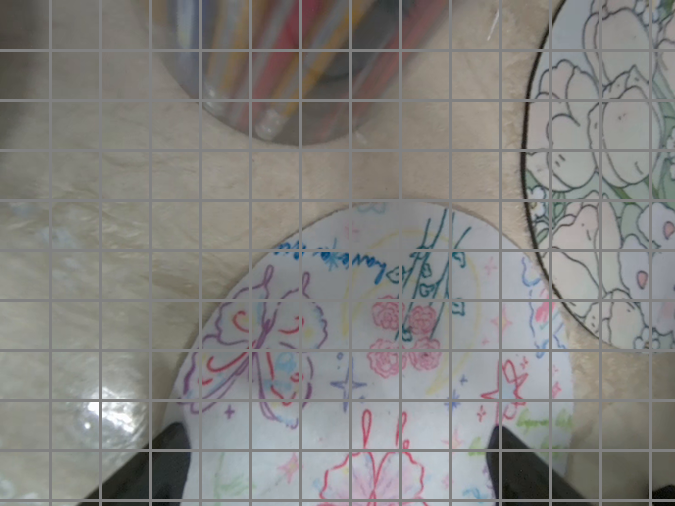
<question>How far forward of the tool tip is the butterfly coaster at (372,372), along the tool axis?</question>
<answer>about 0.8 in</answer>
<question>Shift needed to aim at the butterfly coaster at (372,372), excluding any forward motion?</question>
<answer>right by 0.4 in, then up by 0.3 in</answer>
